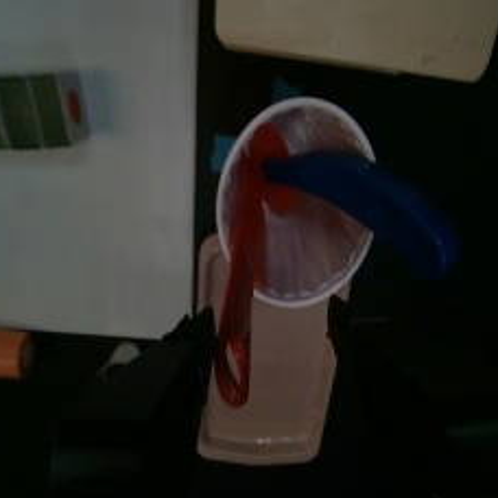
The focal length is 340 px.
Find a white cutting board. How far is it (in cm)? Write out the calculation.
Pixel: (455, 40)
Opposite edges: (221, 40), (494, 40)
Apparent size = 494 - 221 = 273 px
Real size: about 14.5 cm
Depth = focal length * real size / apparent size = 340 * 14.5 / 273 = 18.1 cm
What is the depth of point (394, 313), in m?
0.364
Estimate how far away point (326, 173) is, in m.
0.213
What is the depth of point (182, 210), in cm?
30.6
